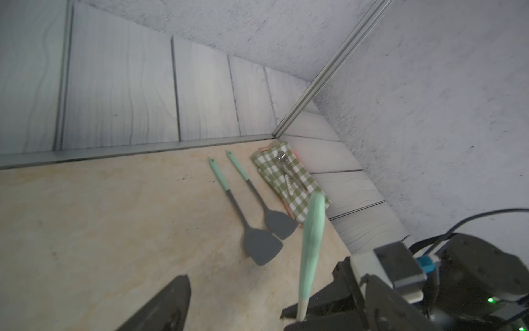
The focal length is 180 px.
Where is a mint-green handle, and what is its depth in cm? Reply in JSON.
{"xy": [232, 157], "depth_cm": 59.8}
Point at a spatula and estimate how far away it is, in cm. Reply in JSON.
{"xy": [263, 246], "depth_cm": 47.2}
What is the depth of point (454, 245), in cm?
17.2
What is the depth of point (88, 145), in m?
0.363
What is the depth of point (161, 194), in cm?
41.4
